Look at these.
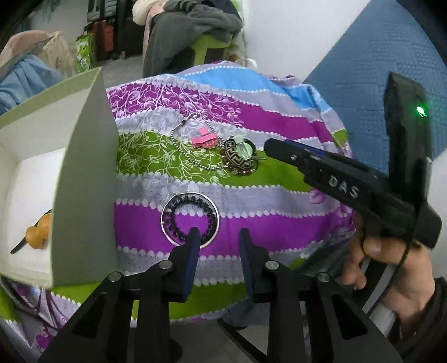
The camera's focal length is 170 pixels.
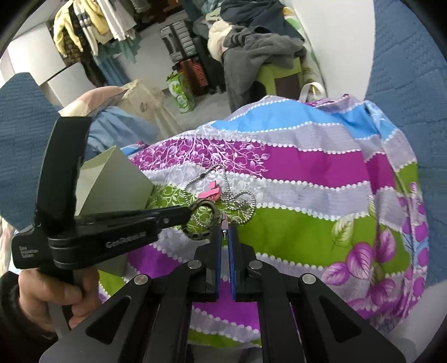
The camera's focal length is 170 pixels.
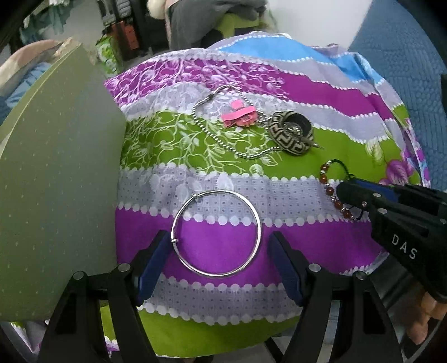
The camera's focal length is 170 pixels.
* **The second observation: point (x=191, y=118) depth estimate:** 53.1 inches
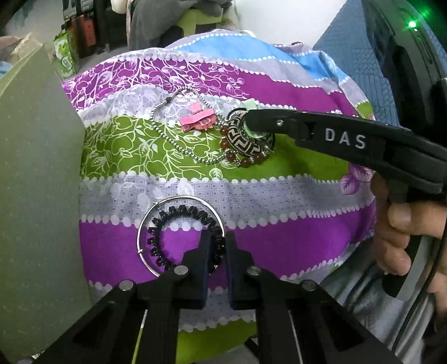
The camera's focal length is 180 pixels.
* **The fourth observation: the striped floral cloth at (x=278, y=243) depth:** 5.3 inches
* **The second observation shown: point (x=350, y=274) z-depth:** 5.1 inches
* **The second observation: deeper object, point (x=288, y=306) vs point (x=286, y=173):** point (x=286, y=173)
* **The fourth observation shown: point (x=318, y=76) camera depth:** 11.1 inches
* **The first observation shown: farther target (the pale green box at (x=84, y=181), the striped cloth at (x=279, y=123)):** the striped cloth
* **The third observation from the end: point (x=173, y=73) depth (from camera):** 52.0 inches
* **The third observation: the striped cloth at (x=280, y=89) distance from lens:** 7.5 inches
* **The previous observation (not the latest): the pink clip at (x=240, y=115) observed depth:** 6.0 inches
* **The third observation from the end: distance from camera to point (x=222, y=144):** 11.9 inches
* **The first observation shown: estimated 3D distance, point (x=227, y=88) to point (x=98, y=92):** 10.6 inches
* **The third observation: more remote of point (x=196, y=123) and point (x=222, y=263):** point (x=196, y=123)
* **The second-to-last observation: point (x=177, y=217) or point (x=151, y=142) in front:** point (x=177, y=217)
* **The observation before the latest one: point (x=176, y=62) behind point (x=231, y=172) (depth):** 1.7 inches
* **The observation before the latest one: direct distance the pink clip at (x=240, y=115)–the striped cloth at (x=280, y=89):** 3.6 inches
